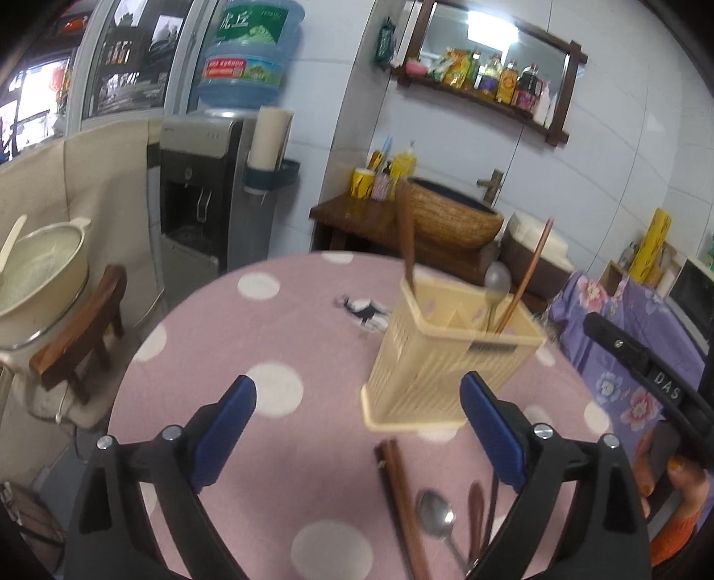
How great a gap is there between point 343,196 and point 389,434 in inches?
36.11

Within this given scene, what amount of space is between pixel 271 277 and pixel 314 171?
0.513 meters

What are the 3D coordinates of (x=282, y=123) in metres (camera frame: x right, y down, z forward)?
(-0.188, -0.438, 0.558)

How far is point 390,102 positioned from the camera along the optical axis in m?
0.943

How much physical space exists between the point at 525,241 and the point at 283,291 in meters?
0.642

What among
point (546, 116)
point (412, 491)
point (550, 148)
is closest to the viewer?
point (412, 491)

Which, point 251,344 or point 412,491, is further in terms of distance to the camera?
point 251,344

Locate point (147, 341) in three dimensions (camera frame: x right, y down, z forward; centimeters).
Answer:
(-27.1, 5.2, 27.3)

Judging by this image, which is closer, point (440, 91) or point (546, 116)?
point (546, 116)

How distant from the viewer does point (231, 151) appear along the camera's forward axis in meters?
0.564

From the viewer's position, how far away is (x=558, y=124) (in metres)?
0.710

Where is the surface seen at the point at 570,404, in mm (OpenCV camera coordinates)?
(390, 192, 363)

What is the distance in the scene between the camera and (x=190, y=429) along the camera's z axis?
0.068m

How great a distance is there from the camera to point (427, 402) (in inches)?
9.87

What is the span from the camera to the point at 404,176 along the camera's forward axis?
86.7 cm

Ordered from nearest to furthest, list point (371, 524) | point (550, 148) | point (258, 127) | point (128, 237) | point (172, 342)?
point (371, 524), point (172, 342), point (258, 127), point (128, 237), point (550, 148)

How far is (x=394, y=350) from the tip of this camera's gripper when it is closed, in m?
0.108

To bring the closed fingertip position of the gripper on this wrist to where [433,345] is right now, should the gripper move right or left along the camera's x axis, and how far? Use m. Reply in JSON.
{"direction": "right", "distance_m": 0.055}

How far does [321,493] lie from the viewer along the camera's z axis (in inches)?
8.02

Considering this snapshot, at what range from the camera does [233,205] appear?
26.72 inches

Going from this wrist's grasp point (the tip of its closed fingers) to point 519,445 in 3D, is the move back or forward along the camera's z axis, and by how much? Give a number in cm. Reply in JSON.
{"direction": "back", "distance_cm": 6.6}

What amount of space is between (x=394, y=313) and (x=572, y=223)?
3.995 ft

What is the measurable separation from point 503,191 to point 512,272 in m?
0.502

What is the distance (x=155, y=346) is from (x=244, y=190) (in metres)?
0.563

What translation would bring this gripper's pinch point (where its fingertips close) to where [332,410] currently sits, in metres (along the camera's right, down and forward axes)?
(-0.028, 0.086, 0.154)

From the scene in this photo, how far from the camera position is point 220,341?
1.035 feet
